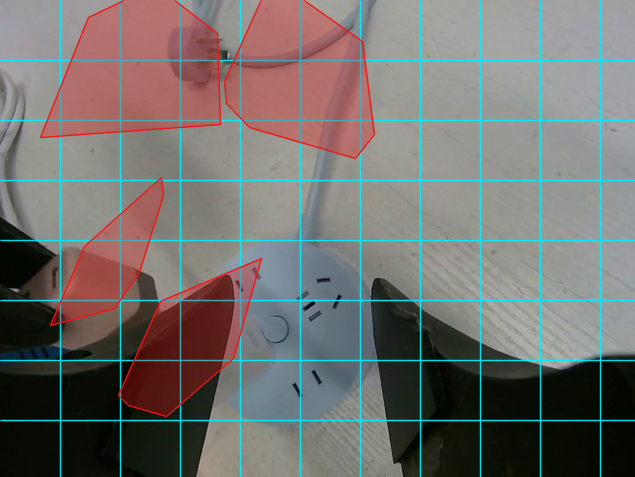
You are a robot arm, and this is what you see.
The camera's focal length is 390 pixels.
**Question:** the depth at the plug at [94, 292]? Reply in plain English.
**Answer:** Somewhere near 15.8 centimetres.

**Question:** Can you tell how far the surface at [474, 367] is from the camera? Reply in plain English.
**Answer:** About 6.8 centimetres.

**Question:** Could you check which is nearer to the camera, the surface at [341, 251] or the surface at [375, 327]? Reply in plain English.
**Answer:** The surface at [375, 327], by the look of it.

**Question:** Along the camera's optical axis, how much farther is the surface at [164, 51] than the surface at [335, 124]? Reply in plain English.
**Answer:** That's about 6.0 centimetres.

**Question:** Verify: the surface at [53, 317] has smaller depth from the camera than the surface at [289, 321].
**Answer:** Yep.

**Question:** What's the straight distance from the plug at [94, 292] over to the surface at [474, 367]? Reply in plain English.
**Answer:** Straight line: 14.9 centimetres.

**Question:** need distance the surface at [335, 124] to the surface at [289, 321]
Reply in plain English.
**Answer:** About 13.1 centimetres.

